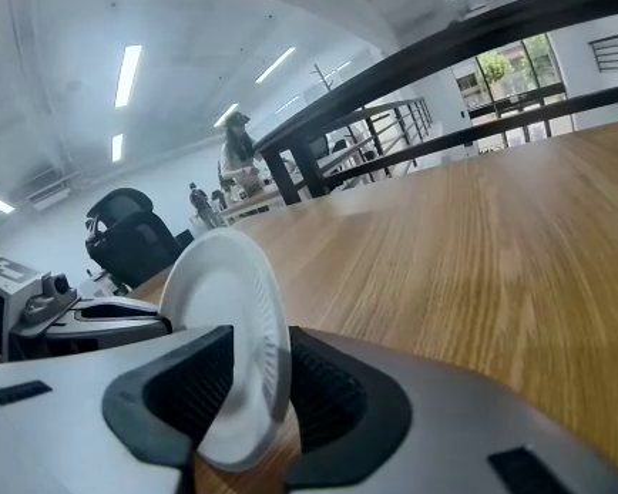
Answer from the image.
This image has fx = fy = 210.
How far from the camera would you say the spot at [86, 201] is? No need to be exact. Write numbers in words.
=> Three hundred forty centimetres.
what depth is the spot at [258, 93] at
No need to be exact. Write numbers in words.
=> Five hundred nineteen centimetres.
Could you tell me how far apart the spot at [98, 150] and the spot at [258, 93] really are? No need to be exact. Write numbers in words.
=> Four hundred sixty-four centimetres.
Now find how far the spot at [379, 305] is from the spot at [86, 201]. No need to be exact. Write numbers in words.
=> Six hundred thirty-nine centimetres.
